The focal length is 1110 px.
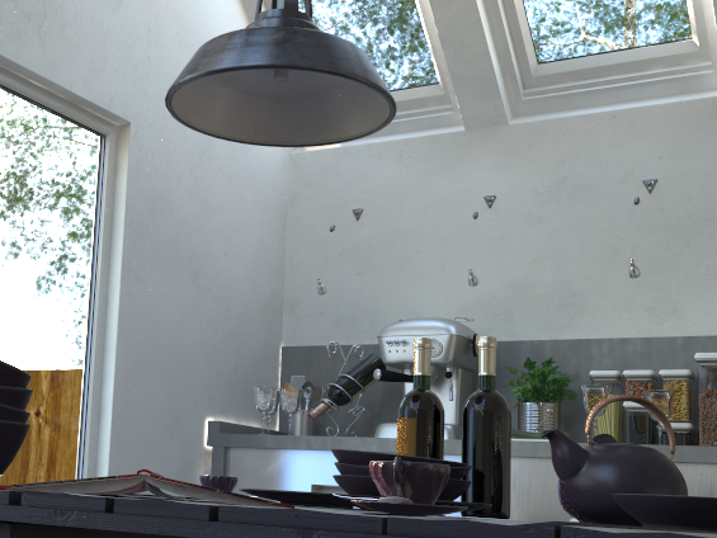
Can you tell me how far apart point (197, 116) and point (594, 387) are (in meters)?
2.00

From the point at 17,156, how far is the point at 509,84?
6.76 ft

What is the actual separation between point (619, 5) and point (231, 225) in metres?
1.70

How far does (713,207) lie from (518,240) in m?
0.71

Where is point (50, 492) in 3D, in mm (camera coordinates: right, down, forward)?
(-319, 230, 1102)

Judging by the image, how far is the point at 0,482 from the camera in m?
3.34

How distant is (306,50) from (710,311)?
266 centimetres

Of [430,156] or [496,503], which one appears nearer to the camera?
[496,503]

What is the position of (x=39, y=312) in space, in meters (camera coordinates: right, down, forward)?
(-1.05, 0.14, 3.57)

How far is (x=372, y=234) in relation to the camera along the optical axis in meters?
4.80

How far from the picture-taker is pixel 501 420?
6.98 feet

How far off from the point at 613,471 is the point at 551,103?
2933 mm

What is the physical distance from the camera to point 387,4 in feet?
15.4

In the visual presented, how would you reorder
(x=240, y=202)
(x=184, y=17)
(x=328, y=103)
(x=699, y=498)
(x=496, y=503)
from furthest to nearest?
1. (x=240, y=202)
2. (x=184, y=17)
3. (x=328, y=103)
4. (x=496, y=503)
5. (x=699, y=498)

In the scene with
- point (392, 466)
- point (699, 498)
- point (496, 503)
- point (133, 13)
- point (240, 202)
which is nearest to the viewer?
point (392, 466)

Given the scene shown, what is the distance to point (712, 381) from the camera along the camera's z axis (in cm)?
398

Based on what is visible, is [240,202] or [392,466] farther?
[240,202]

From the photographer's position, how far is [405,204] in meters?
4.77

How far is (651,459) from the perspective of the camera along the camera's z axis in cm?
190

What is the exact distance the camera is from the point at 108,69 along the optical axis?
389cm

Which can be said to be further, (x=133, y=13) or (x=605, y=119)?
(x=605, y=119)

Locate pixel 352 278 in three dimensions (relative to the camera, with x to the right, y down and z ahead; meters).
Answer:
(-0.03, 0.04, 4.80)

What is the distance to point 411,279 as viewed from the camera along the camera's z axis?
468cm
